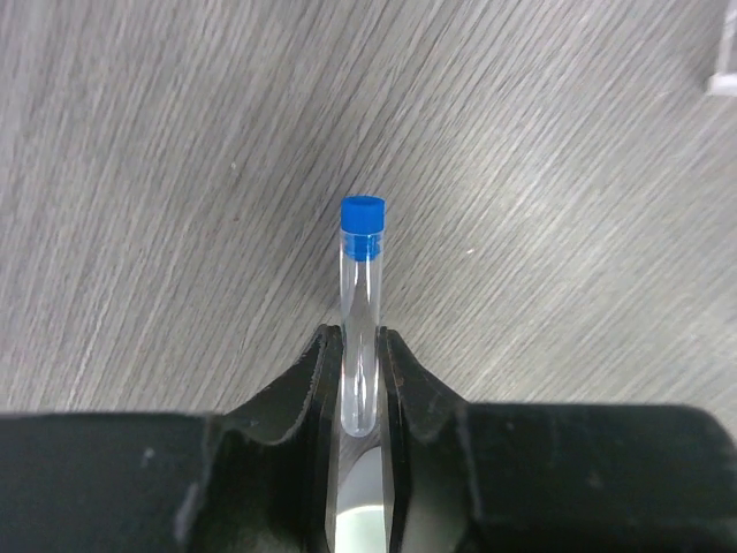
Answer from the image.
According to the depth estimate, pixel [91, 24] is 13.1 cm from the camera.
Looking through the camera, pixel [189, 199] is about 15.1 cm away.
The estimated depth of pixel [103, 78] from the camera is 13.7 cm.
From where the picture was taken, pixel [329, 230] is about 15.1 cm away.
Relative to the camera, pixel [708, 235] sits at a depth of 14.2 cm.
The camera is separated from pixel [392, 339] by 12.6 cm.
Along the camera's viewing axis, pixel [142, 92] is 13.8 cm out.
